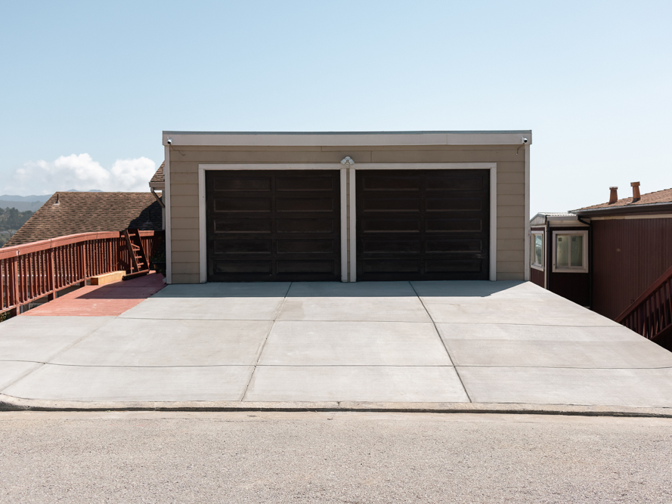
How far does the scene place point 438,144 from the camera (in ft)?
33.9

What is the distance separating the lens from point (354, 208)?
10456 mm

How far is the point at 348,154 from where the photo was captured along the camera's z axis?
34.2 ft

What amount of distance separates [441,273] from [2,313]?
739 centimetres

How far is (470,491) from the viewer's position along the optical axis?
3.11 metres

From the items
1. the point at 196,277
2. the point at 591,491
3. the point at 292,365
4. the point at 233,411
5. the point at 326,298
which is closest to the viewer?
the point at 591,491

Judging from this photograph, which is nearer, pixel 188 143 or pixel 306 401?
pixel 306 401

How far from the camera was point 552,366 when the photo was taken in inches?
218

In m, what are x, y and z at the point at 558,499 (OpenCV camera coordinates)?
(1.25, 1.39, 3.03)

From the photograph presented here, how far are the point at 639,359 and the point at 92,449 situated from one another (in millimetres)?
5364

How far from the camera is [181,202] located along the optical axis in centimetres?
1039

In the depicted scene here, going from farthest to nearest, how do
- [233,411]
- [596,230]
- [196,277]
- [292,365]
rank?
1. [596,230]
2. [196,277]
3. [292,365]
4. [233,411]

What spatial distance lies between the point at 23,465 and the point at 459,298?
6754 millimetres

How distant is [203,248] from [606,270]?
11.4 m

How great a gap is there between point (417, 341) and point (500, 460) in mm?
2931

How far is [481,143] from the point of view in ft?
33.9

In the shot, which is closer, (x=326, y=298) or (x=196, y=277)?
(x=326, y=298)

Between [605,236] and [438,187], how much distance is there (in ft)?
25.1

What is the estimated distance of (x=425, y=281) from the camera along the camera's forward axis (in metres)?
10.6

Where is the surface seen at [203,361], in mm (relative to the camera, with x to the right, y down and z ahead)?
(-1401, 1160, 5754)

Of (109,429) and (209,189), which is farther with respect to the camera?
(209,189)

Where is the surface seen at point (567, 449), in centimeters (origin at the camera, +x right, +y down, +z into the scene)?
(159, 136, 370)

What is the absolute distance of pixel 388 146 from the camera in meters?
10.4
